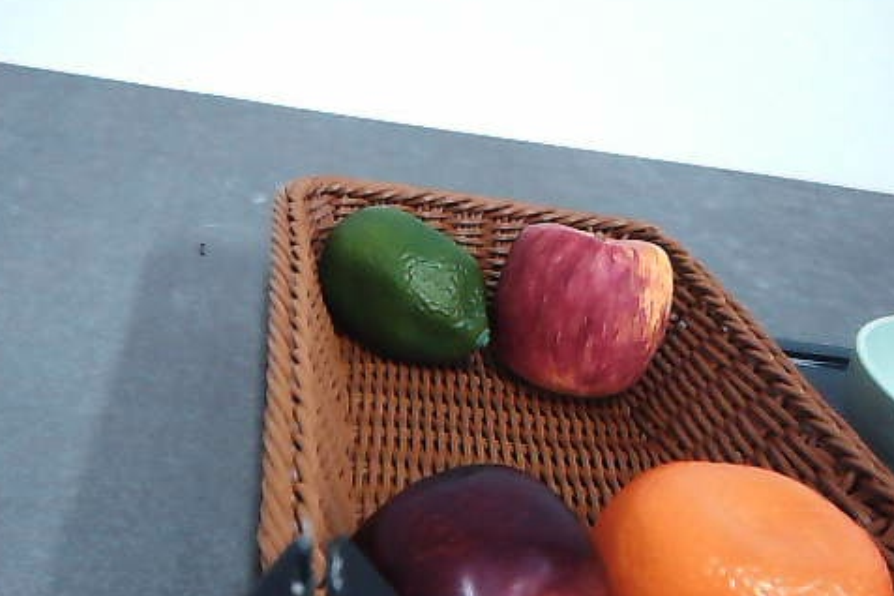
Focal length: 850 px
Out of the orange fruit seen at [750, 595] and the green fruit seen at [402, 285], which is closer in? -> orange fruit
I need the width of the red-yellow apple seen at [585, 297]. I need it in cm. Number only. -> 7.0
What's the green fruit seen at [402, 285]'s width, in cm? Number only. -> 5.8
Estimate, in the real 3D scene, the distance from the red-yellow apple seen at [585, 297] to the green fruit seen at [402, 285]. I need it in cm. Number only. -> 7.2
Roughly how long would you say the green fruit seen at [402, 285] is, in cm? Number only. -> 8.2
